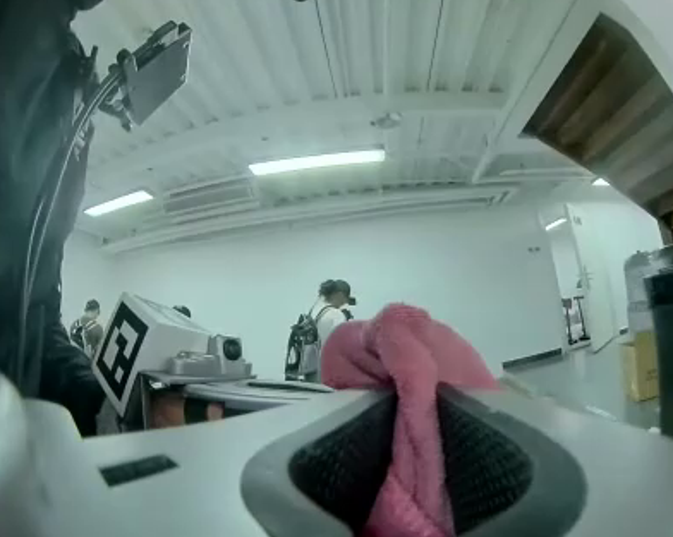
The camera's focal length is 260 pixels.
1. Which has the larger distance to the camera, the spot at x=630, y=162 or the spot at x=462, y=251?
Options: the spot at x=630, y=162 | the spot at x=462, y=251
the spot at x=462, y=251
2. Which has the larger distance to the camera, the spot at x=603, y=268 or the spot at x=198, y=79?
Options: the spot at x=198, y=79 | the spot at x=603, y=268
the spot at x=603, y=268
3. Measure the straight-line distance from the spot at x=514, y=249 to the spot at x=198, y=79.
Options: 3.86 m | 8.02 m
3.86 m
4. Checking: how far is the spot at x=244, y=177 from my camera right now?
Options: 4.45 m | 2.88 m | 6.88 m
2.88 m
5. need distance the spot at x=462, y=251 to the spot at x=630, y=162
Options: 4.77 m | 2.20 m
2.20 m
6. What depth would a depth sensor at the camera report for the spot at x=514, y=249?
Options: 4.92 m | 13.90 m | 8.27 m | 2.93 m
2.93 m
